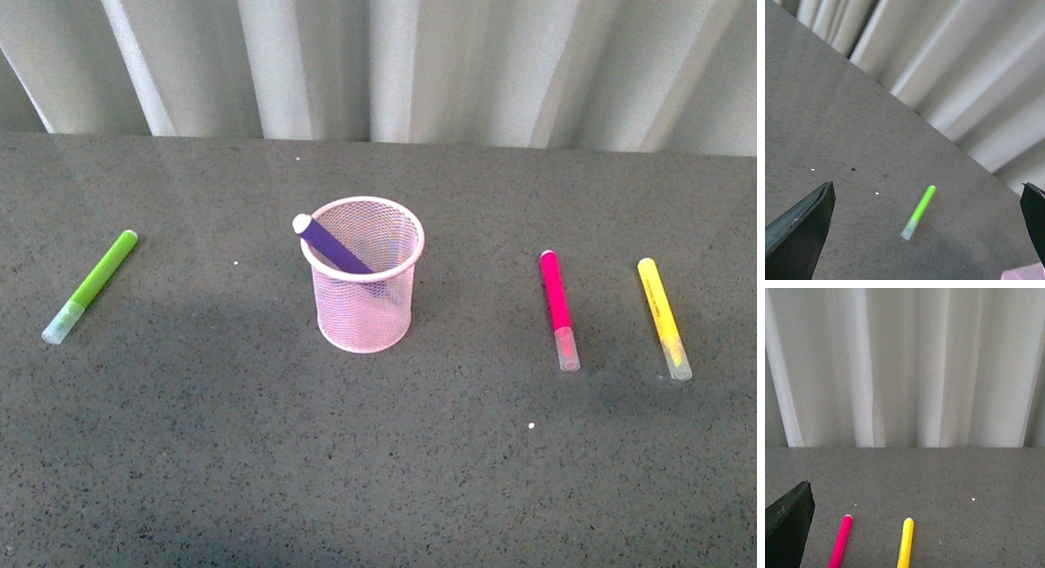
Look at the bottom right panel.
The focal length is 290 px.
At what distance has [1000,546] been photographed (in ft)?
1.370

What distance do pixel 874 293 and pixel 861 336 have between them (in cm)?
7.6

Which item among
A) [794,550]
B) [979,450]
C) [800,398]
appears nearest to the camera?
[794,550]

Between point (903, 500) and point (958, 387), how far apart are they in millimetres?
251

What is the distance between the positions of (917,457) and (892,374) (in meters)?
0.179

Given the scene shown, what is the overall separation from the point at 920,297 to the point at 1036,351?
0.230 metres

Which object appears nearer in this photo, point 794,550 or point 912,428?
point 794,550

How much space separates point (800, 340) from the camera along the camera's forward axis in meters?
0.540

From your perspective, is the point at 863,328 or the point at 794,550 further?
the point at 863,328

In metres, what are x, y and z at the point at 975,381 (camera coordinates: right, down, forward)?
(0.145, -0.095, 0.605)

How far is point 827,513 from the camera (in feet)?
1.562

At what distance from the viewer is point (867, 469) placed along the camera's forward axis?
22.78 inches

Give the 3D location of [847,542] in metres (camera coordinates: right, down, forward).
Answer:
(-0.083, 0.166, 0.425)

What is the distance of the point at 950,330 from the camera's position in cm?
51.5

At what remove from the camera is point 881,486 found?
534mm

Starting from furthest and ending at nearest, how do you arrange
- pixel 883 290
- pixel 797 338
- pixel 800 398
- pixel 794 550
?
pixel 800 398 > pixel 797 338 > pixel 883 290 > pixel 794 550

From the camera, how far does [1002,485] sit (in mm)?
533

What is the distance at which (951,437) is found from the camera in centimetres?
65.5

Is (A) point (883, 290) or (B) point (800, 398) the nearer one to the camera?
(A) point (883, 290)

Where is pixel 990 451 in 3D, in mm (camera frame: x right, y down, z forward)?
(183, 51, 630)

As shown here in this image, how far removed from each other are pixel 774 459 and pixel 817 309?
311 mm

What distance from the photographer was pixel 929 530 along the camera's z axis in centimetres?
44.3

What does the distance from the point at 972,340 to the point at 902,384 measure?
0.165 meters
